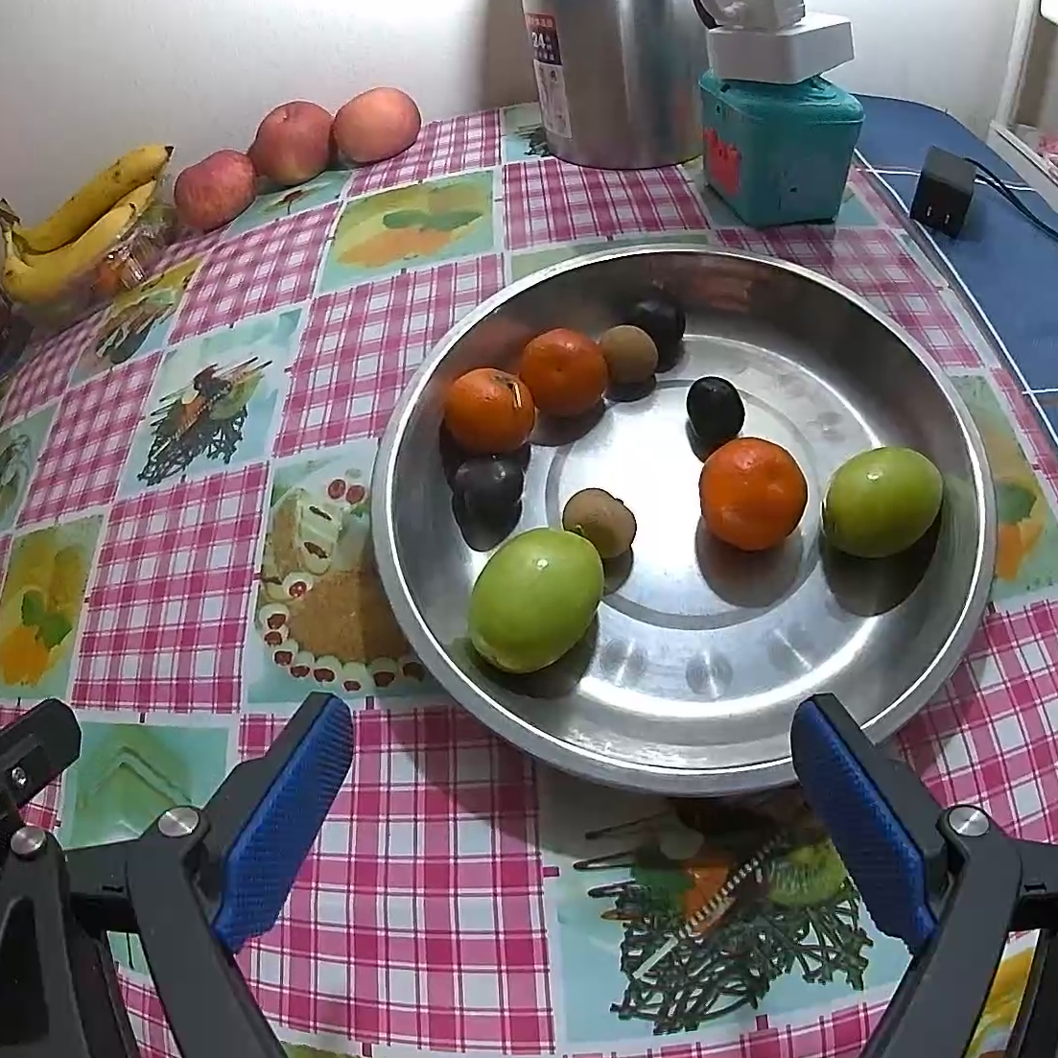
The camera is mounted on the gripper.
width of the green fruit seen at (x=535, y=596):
38 millimetres.
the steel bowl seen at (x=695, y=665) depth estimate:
198 millimetres.
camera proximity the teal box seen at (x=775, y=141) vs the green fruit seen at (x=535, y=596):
The green fruit.
